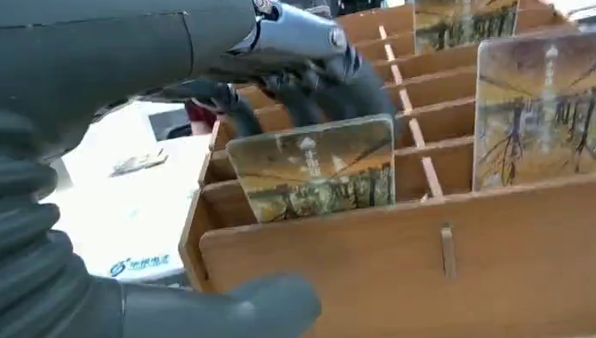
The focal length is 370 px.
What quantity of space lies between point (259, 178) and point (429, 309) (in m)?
0.084

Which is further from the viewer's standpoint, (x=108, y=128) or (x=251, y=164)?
(x=108, y=128)

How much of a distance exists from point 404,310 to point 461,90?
0.106 m

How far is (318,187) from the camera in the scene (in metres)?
0.129

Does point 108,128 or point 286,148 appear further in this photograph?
point 108,128

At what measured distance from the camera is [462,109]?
6.16 inches

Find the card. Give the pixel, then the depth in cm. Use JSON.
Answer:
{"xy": [315, 170], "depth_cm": 12.3}

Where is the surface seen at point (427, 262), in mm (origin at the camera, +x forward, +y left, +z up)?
(134, -48, -35)

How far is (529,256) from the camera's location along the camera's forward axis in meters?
0.128

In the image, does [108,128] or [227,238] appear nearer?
[227,238]

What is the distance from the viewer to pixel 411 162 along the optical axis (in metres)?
0.145

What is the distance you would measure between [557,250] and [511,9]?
12.1 centimetres

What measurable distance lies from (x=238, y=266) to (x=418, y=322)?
75 millimetres

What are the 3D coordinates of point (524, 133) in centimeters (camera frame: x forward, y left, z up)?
(13.5, -8.7, 1.4)

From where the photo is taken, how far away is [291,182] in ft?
0.417

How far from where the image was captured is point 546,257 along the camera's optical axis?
127 mm

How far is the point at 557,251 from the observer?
0.126 metres

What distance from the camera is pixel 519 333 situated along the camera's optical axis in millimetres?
142
